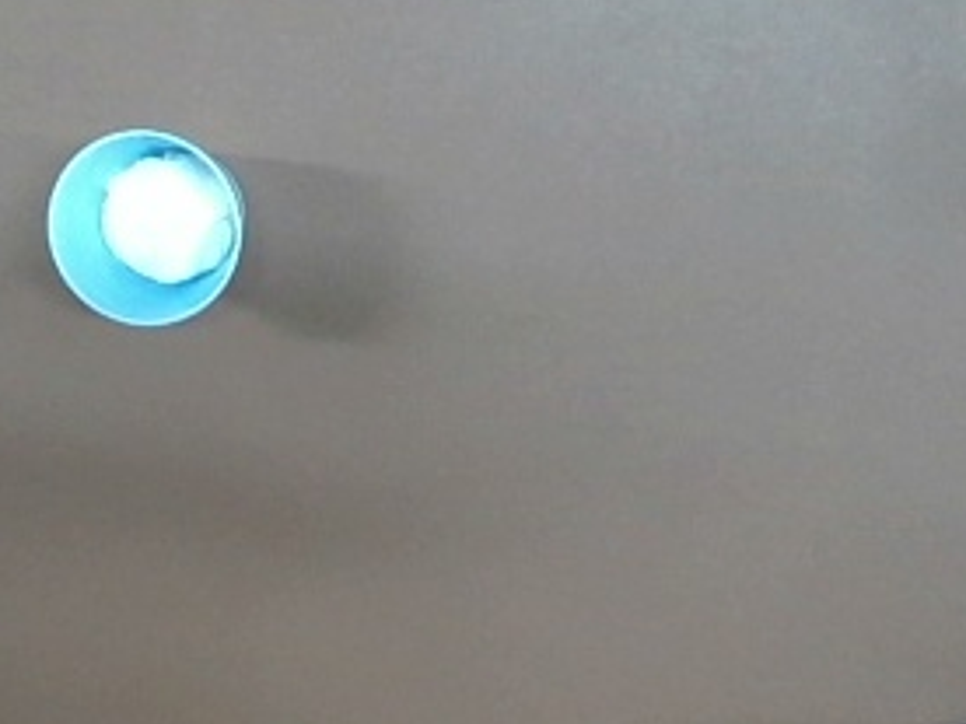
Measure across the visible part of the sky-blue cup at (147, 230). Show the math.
Actual span ≈ 8.3 cm
Edge pixels: (147, 131), (147, 327)
Span in pixels = 327 - 131 = 196 px
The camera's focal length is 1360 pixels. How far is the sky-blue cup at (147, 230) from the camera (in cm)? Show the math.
Depth = focal length · actual span / span in pixels = 1360 · 8.3 / 196 = 57.6 cm
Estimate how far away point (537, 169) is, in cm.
58.8
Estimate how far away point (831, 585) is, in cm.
61.9
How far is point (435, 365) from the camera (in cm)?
61.2
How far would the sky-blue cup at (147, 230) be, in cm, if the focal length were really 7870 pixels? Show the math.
Depth = focal length · actual span / span in pixels = 7870 · 8.3 / 196 = 333.3 cm
